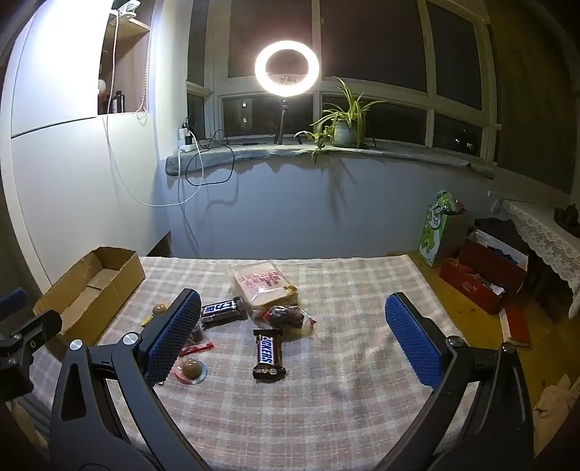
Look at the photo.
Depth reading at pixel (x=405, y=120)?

Pixel (x=405, y=120) sits about 1385 millimeters away.

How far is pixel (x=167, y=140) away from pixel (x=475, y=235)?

Looks like 1356 millimeters.

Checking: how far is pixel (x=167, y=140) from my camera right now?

The depth is 812 millimeters.

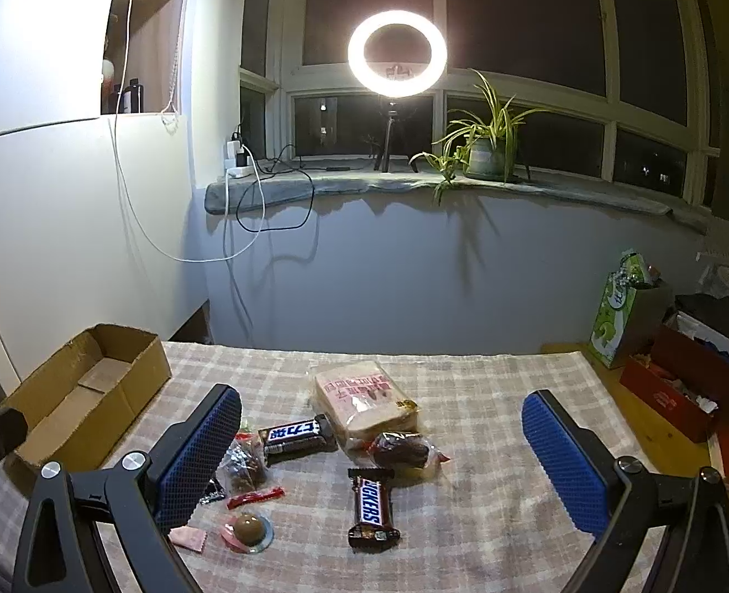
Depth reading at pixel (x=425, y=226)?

Pixel (x=425, y=226) sits about 786 millimeters away.

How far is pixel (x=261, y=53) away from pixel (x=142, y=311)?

Looks like 1236 millimeters.

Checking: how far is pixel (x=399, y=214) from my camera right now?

The depth is 781 millimeters.

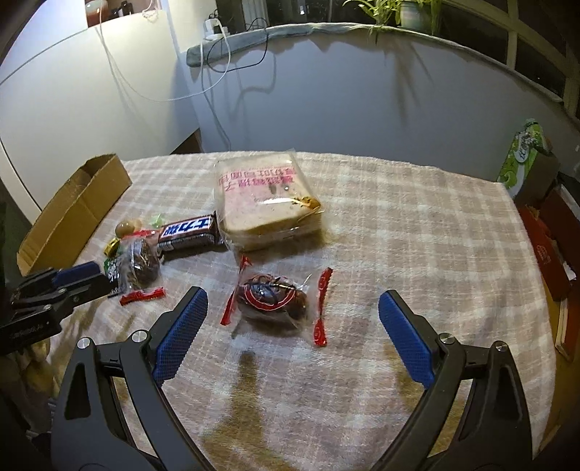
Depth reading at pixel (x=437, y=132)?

Pixel (x=437, y=132) sits about 524 millimeters away.

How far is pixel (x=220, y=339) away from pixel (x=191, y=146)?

Looks like 825 millimeters.

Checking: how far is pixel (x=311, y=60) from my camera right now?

The depth is 490 millimeters.

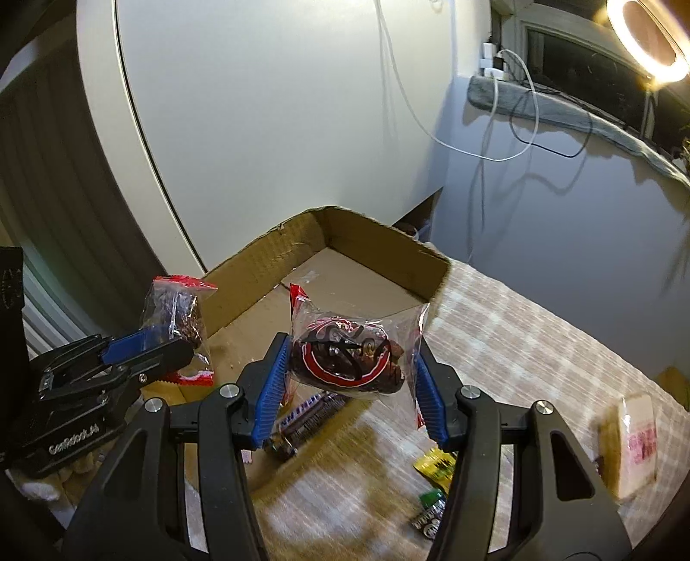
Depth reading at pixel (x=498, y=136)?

Pixel (x=498, y=136) sits about 486 millimeters away.

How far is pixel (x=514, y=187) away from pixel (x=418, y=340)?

Looks like 625 millimeters.

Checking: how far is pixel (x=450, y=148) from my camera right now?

The depth is 607 millimeters.

